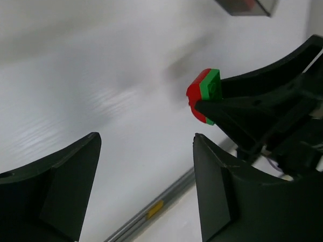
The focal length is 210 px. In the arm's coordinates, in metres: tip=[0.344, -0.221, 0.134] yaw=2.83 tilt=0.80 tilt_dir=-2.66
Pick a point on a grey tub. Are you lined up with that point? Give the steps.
Grey tub: at (269, 0)
Where the gripper would land if it went straight down: (84, 99)
Error right in the picture ≈ 0.260 m
Error up in the picture ≈ 0.119 m
Picture right, in the arm's axes = (cos(yaw), sin(yaw)) = (cos(2.83), sin(2.83)) = (-0.952, 0.307)
Picture up, in the arm's axes = (-sin(yaw), cos(yaw)) = (-0.307, -0.952)
Move = error right × picture right + error up × picture up = 0.260 × (-0.952, 0.307) + 0.119 × (-0.307, -0.952) = (-0.284, -0.033) m
Goal = tip + move = (0.344, -0.221) + (-0.284, -0.033) = (0.060, -0.254) m
Length of the move = √((-0.284)² + (-0.033)²) = 0.286 m
Lined up (within 0.02 m)? 0.286 ≥ 0.02, so no
